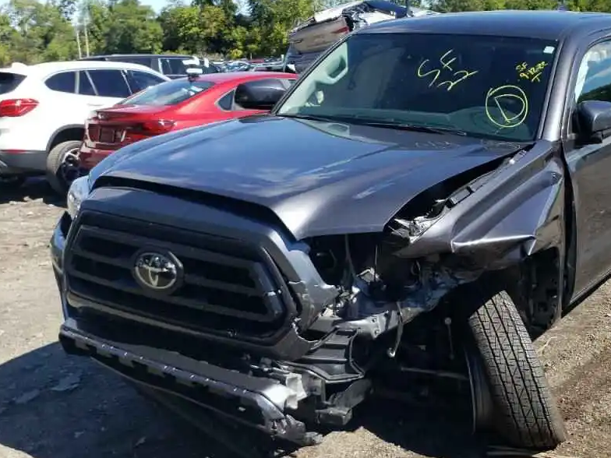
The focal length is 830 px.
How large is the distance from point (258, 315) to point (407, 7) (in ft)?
45.4

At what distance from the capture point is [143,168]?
3580 millimetres

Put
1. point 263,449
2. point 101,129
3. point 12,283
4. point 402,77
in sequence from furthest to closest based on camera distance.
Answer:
point 101,129 → point 12,283 → point 402,77 → point 263,449

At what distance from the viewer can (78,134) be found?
1092 centimetres

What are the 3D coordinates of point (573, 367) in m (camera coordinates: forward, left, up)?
(4.70, -1.54, -0.80)

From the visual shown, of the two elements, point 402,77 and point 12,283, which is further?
point 12,283

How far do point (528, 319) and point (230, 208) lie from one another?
1709 millimetres

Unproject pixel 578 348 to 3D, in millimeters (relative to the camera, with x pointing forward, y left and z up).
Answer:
(4968, -1664, -730)

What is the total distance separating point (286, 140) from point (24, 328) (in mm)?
2844

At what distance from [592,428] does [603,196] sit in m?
1.23

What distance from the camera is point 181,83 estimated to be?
9929 millimetres

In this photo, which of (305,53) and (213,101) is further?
(305,53)

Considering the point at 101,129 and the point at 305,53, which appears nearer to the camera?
the point at 101,129

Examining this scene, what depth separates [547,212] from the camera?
3.64m

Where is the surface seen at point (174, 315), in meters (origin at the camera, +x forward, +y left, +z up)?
(3.28, 0.50, -0.33)

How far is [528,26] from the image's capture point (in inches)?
183

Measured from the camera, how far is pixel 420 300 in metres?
3.27

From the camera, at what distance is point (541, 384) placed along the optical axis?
3.48m

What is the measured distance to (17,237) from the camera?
344 inches

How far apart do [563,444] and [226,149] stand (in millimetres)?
2070

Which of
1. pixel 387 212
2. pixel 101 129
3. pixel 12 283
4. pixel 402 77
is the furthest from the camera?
pixel 101 129

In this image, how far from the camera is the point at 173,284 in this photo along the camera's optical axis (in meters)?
3.21

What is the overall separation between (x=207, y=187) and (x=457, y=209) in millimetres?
978
